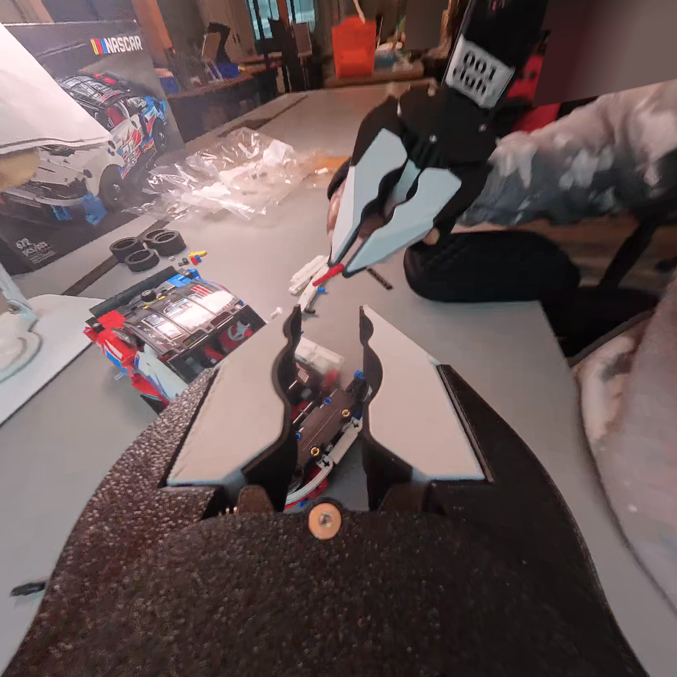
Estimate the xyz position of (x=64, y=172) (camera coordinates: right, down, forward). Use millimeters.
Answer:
(-433, -263, 449)

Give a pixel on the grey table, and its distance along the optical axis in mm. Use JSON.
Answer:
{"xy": [476, 348], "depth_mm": 267}

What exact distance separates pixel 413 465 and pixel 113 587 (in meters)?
0.06

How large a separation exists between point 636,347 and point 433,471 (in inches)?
10.68

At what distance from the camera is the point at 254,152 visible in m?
0.59

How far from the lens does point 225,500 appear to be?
0.06 meters

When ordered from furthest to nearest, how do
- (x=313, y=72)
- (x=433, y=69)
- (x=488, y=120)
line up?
(x=313, y=72)
(x=433, y=69)
(x=488, y=120)

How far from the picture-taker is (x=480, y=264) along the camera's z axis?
0.32 m

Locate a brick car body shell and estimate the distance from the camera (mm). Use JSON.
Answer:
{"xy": [172, 329], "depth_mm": 216}

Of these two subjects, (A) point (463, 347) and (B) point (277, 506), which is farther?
(A) point (463, 347)

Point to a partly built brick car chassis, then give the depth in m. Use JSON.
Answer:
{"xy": [322, 414], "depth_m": 0.195}

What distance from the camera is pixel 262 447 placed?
68 millimetres

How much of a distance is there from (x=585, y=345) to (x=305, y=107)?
51.30 inches

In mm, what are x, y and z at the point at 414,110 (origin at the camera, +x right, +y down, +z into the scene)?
(51, -155, 193)

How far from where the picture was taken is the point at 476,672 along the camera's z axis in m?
0.04

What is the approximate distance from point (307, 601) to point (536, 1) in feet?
0.80

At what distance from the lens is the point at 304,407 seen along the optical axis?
0.20m

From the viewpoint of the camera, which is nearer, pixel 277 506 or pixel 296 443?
pixel 296 443

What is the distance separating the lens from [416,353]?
101 mm

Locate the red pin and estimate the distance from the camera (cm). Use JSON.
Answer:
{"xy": [326, 276], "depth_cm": 17.1}

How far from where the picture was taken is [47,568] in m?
0.18

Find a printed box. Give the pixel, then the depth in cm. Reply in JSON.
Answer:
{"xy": [145, 88], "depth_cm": 52.3}
